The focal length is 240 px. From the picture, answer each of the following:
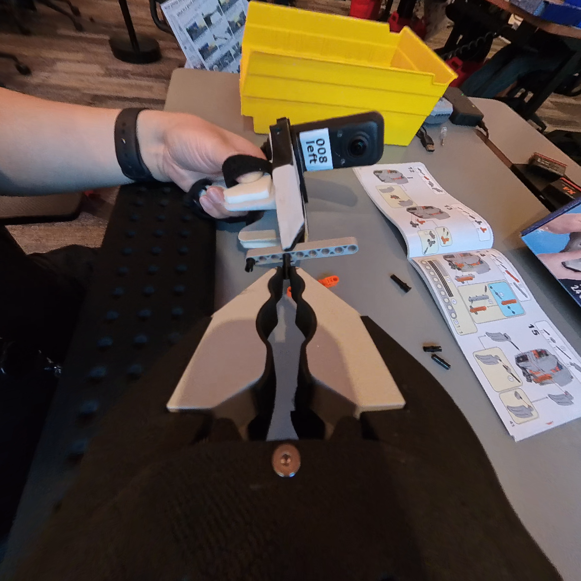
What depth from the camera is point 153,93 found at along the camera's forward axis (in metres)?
1.79

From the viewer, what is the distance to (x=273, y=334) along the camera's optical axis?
21.8 cm

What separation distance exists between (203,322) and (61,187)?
298 mm

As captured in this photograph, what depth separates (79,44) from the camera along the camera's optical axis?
2021 mm

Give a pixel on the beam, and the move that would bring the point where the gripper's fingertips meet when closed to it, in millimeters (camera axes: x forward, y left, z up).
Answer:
(314,251), offset (3, -17, 12)

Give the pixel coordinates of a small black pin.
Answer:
(286, 262)

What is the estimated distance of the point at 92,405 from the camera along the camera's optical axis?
0.15 meters

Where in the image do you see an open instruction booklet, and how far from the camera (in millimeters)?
[456,283], 264 millimeters

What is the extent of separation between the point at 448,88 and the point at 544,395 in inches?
24.87

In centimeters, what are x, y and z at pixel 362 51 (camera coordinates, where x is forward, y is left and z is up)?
(45.1, -13.4, 44.2)

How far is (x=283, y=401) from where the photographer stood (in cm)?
19.1

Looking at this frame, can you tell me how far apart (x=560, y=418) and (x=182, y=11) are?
1628 millimetres

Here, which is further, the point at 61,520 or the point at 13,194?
the point at 13,194

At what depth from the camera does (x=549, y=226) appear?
10.87 inches

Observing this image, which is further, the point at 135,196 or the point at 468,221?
the point at 468,221

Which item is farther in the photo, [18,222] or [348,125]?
[18,222]

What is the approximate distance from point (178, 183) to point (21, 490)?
0.28 metres

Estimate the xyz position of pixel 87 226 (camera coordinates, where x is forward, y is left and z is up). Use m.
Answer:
(1.126, 0.938, 0.294)

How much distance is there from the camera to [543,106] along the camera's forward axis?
105.56 inches

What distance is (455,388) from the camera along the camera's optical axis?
0.700 feet
